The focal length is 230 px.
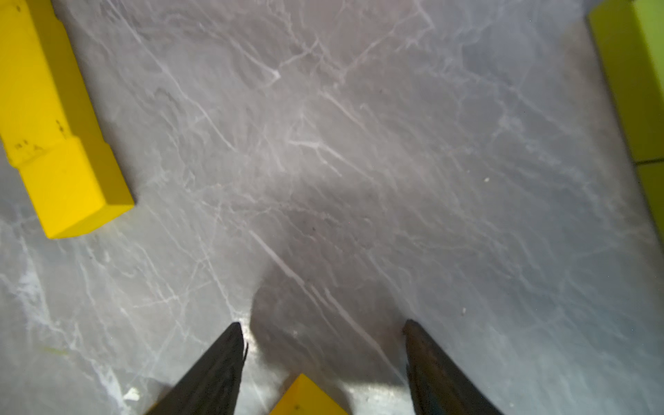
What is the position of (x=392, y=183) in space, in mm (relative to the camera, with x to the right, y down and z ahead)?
(30, -8, 102)

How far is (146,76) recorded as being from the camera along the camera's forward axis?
11.0 centimetres

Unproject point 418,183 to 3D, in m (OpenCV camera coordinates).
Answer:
(0.041, -0.008, 0.102)

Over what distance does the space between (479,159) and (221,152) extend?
114 mm

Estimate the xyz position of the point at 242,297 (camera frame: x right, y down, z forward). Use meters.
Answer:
(-0.038, 0.040, 0.106)

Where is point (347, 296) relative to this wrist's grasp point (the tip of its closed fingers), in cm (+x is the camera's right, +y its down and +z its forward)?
(0.9, -1.2, 0.8)

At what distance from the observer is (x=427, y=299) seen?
101 mm

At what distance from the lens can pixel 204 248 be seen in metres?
0.108

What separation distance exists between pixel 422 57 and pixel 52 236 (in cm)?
17.2

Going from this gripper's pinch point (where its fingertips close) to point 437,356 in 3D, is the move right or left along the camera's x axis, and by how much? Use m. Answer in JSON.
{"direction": "right", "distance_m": 0.035}

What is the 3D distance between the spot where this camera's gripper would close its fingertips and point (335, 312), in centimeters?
1.1

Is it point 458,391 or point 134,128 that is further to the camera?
point 134,128

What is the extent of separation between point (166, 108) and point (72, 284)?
9.1 cm

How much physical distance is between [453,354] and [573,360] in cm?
4.8

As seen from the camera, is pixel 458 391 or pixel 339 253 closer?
pixel 458 391

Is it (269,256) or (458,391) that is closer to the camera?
(458,391)

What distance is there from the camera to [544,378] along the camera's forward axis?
98mm

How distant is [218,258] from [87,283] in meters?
0.066

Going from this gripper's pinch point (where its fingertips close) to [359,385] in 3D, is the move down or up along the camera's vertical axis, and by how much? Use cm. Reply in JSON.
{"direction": "down", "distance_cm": 2.5}

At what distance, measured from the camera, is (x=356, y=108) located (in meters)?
0.104

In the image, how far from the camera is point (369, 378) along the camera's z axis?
102 millimetres

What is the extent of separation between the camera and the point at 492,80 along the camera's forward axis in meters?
0.100

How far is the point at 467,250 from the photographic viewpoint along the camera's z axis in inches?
3.94

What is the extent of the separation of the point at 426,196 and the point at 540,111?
0.058 m

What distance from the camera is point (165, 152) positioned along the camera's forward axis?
0.109 m
